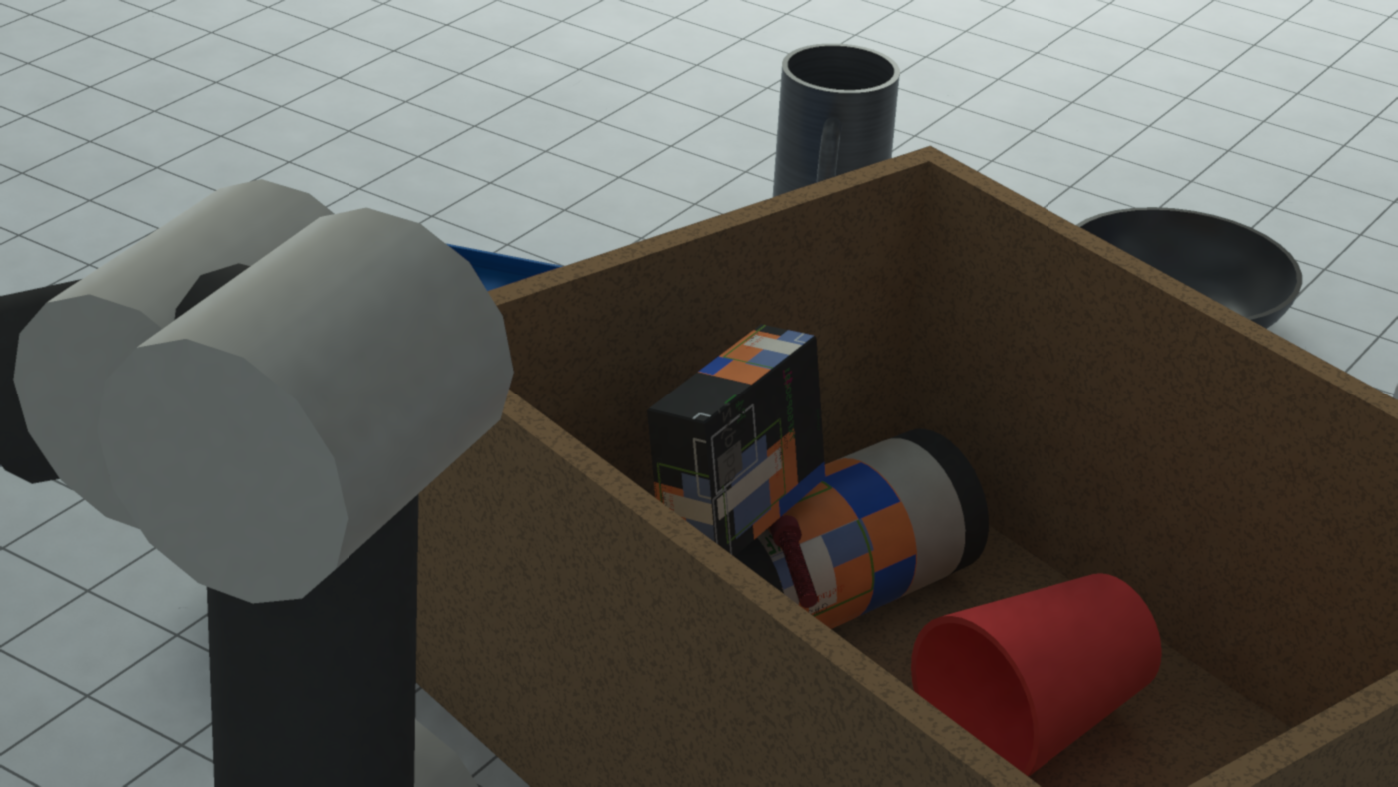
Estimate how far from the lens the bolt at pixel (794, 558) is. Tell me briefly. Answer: About 43.4 inches.
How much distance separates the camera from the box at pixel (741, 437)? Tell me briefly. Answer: Depth: 42.4 inches.
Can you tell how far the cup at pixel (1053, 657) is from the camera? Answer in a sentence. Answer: That's 41.9 inches.
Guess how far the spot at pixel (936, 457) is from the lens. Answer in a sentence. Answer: I'd estimate 46.6 inches.
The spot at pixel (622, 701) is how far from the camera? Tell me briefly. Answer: 39.5 inches or so.
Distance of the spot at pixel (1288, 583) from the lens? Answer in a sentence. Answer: It's 43.8 inches away.
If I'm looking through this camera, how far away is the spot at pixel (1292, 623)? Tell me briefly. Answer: Roughly 44.0 inches from the viewpoint.
